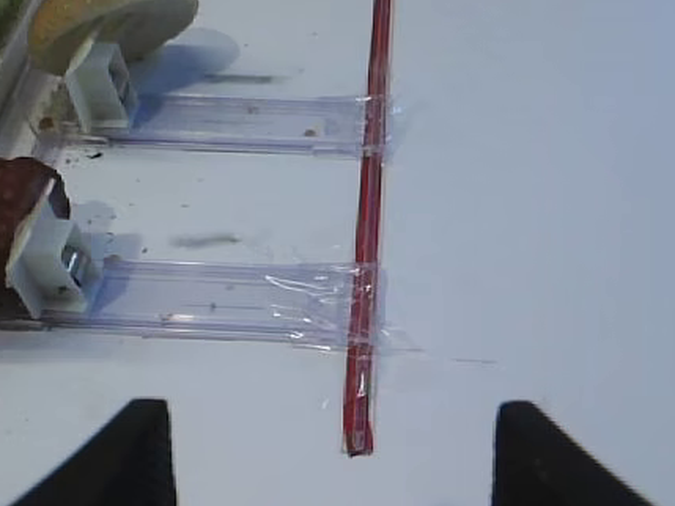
The spot at pixel column 238, row 71 lies at roughly 42.6 centimetres from the camera.
In the real scene, the spot at pixel column 145, row 450 and the spot at pixel column 96, row 65 are separated by 29.9 centimetres, point to point.
The z-distance from the camera to the spot at pixel column 96, row 65 is 36.2 centimetres.
